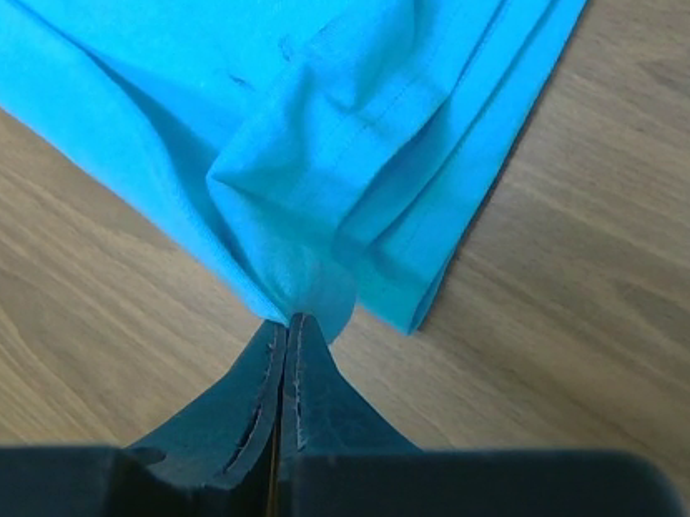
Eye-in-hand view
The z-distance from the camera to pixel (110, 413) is 279 mm.
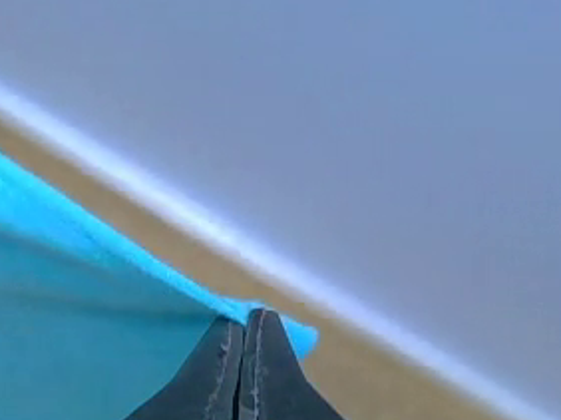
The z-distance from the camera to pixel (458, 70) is 478 mm.
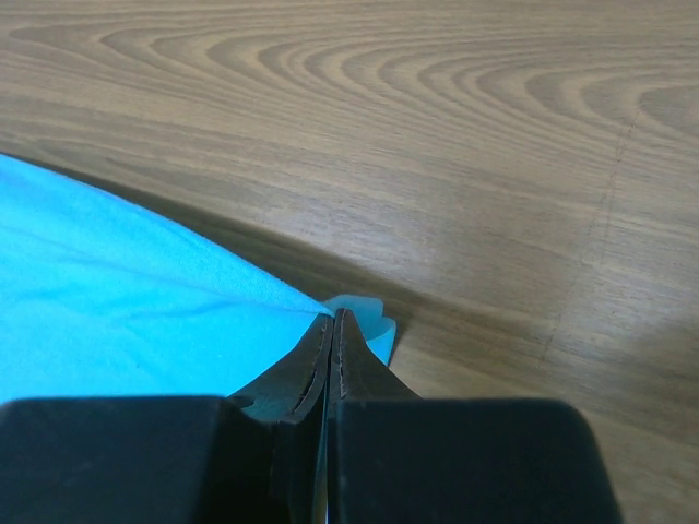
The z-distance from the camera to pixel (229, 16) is 241 mm.
